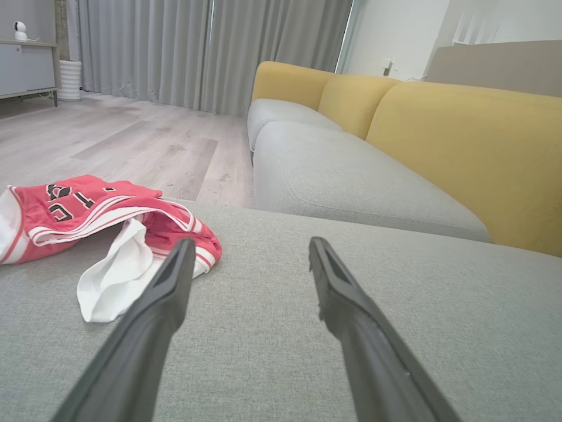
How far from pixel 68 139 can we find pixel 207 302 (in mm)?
1978

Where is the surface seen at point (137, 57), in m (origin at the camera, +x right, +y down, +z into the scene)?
(-1.691, -1.815, 3.245)

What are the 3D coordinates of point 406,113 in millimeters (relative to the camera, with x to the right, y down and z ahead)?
(562, -439, 1360)

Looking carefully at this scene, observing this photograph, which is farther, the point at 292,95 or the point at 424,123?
the point at 292,95

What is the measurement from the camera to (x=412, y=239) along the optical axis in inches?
19.52

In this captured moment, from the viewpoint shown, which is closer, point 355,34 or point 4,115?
point 4,115

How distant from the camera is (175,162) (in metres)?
1.689

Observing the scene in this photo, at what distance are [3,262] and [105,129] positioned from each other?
2162 millimetres

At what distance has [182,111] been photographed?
330.8cm

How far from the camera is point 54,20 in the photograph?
2.483 m

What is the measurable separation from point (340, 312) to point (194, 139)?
235.8cm

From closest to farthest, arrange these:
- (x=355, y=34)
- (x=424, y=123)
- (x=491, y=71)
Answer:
1. (x=424, y=123)
2. (x=491, y=71)
3. (x=355, y=34)

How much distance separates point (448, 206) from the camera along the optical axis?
0.807 metres

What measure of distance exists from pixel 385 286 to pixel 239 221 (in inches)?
8.55

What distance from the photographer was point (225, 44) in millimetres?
3311

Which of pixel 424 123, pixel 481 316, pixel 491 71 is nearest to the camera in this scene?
pixel 481 316

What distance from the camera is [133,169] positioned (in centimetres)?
145.8

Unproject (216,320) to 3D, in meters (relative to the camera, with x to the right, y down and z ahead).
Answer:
(-0.057, 0.098, 0.245)

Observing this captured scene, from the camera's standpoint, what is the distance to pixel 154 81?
337.7 centimetres

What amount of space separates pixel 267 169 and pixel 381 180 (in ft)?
1.261

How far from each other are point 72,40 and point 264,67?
7.270 feet

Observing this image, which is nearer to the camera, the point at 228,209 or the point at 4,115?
the point at 228,209

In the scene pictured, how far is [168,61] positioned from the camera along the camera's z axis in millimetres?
3300
